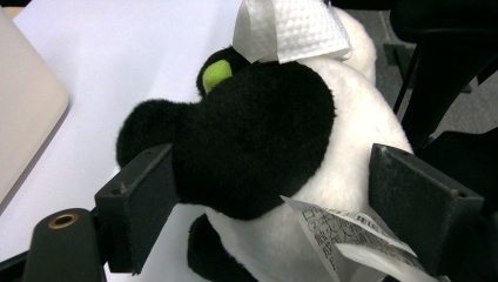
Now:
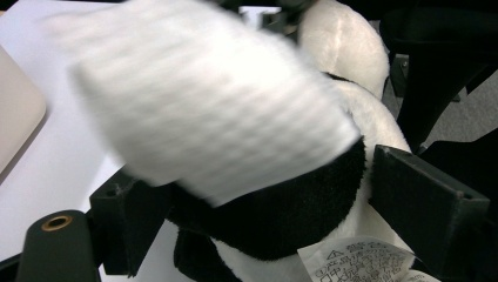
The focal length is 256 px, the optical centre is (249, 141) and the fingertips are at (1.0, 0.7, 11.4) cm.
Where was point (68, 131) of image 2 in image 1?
[88, 122]
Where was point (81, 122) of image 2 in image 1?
[101, 113]
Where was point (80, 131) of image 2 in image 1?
[99, 122]
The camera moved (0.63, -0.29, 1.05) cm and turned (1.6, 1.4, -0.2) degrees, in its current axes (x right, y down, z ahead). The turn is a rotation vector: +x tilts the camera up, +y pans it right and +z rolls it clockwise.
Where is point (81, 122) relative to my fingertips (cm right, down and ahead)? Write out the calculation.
In image 1: (101, 113)
Lens distortion: small
With the camera's turn undone = (101, 113) rotated by (-1.6, -1.4, 0.2) degrees = (93, 119)
Disparity in x = 93 - 81 = 12 px
Pixels from centre = 93 - 249 = -156 px
Depth = (focal length * move right - pixels from centre * move ahead) / disparity = (256 * 0.63 - (-156) * 1.05) / 12 = (161.28 - (-163.8)) / 12 = 325.08 / 12 = 27.1 cm
Right of the camera = (x - centre x) * depth / focal length = (81 - 249) * 27.1 / 256 = -17.8 cm
Down from the camera = (y - centre y) * depth / focal length = (122 - 141) * 27.1 / 256 = -2.0 cm
Offset = (right, down, depth) - fingertips = (-17.8, -2.0, 27.1) - (1.0, 0.7, 11.4) = (-18.8, -2.7, 15.7) cm
Would closing now pinch that exact spot? no
